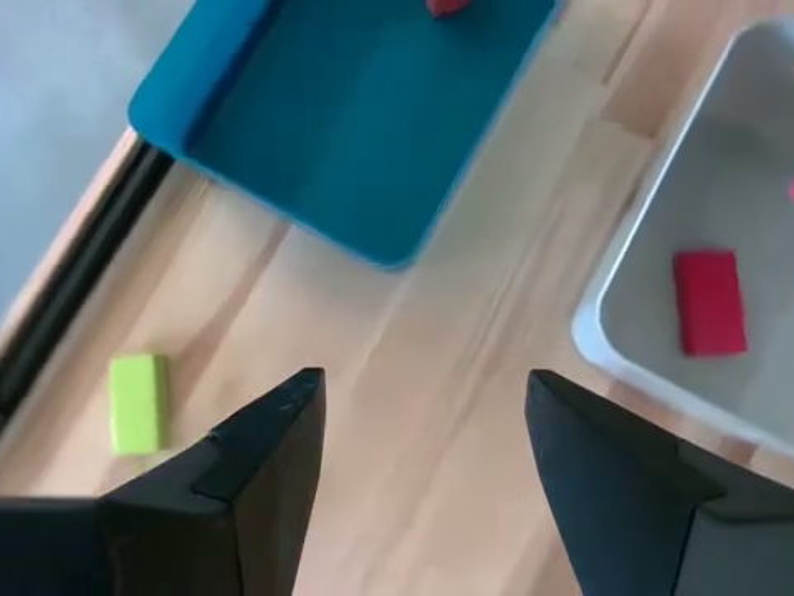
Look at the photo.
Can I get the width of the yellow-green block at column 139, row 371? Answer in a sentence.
The yellow-green block at column 139, row 371 is approximately 0.032 meters in width.
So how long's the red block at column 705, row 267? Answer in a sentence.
From one end to the other, the red block at column 705, row 267 is roughly 0.060 meters.
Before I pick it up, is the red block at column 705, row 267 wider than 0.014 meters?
yes
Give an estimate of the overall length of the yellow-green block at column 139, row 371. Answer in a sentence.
At full length, the yellow-green block at column 139, row 371 measures close to 0.059 meters.
